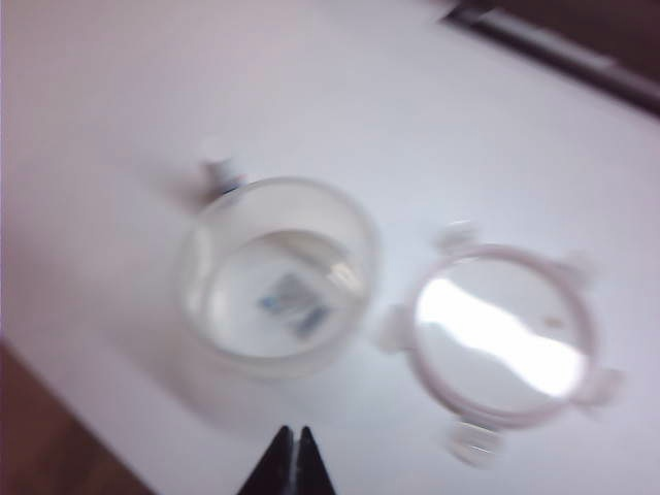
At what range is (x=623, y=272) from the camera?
414 millimetres

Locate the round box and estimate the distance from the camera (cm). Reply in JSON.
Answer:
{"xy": [276, 276], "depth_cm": 42.1}

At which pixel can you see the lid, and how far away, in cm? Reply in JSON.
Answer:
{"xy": [504, 334], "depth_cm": 39.1}

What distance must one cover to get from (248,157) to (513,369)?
12.64 inches

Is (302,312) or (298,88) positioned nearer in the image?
(302,312)

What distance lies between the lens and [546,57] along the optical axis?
1.764 ft

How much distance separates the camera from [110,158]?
0.493 m

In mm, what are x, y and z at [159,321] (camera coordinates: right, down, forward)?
(-153, 65, 406)

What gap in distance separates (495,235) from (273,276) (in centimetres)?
20.7

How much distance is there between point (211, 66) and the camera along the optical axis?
550 mm

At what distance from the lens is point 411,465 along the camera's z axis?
1.143ft

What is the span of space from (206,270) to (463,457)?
0.257 metres

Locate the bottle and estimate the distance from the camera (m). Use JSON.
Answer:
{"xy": [219, 173], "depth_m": 0.451}

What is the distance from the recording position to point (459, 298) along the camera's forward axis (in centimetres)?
40.6

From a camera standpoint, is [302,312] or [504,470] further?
[302,312]

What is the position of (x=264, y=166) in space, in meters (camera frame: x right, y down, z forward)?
(-0.073, -0.082, 0.481)

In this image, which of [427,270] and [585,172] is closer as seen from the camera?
[427,270]

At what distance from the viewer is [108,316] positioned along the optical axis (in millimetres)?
410

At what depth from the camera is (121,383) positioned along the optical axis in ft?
1.254

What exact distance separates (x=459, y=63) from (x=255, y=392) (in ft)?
1.374
